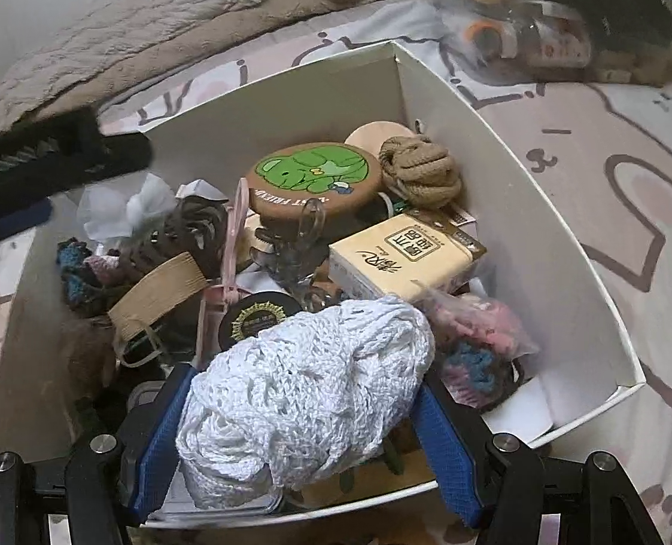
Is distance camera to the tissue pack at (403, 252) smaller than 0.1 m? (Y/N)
N

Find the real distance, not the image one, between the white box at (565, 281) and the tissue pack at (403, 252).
0.084 m

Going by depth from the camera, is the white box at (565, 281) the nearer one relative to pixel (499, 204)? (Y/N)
Y

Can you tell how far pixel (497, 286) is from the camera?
0.205 m

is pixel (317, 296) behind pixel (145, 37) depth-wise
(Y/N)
N

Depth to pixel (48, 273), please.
0.219 m

